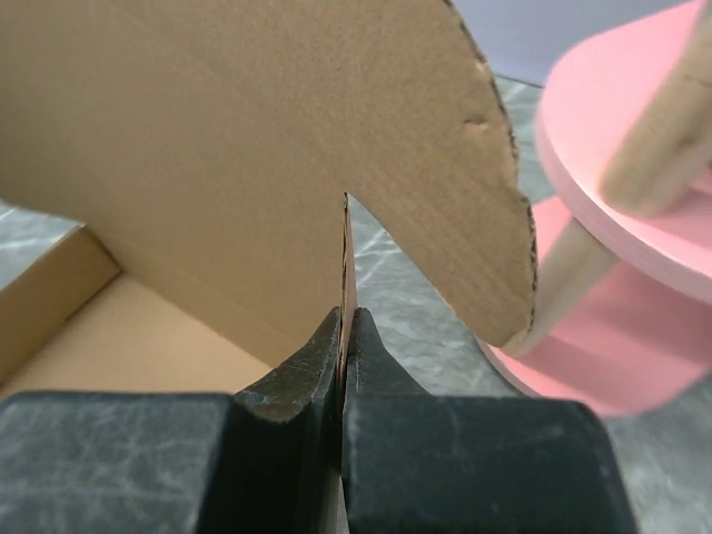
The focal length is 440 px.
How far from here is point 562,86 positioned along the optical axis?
220 millimetres

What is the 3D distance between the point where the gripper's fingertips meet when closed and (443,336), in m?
0.220

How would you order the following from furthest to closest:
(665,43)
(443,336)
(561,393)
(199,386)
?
(443,336), (199,386), (561,393), (665,43)

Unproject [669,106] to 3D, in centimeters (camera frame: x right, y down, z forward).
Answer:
(10.0, -5.2, 14.2)

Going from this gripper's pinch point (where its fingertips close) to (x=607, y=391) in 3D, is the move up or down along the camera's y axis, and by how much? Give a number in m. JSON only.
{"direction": "down", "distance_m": 0.070}

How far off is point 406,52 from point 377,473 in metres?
0.063

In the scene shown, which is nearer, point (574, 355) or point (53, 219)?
point (574, 355)

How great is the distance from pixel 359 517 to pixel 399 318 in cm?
33.6

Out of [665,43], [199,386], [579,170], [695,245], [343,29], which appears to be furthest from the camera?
[199,386]

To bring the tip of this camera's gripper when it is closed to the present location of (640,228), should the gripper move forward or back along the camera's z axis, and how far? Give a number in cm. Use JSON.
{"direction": "forward", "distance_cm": 2.3}

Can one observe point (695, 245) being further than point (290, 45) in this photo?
Yes

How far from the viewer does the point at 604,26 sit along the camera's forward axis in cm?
45.4

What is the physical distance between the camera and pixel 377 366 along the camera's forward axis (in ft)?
0.304

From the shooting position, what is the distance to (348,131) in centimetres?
9.3

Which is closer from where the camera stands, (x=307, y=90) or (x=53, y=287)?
(x=307, y=90)

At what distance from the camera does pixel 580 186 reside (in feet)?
0.605

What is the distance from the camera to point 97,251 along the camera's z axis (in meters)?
0.348

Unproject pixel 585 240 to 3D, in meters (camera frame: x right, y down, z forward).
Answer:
(0.101, -0.011, 0.200)

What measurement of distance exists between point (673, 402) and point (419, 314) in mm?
203

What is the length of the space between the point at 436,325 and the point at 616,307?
0.458 feet

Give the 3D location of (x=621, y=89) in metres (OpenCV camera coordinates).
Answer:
(0.129, -0.088, 0.218)

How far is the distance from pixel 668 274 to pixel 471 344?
193 mm

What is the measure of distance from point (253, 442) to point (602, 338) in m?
0.342

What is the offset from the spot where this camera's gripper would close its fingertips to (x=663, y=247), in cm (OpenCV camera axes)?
(12.2, -2.5, 1.9)

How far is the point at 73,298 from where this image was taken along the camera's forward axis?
34.7cm

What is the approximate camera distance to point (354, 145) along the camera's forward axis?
9.4 centimetres

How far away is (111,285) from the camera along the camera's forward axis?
36.9 centimetres
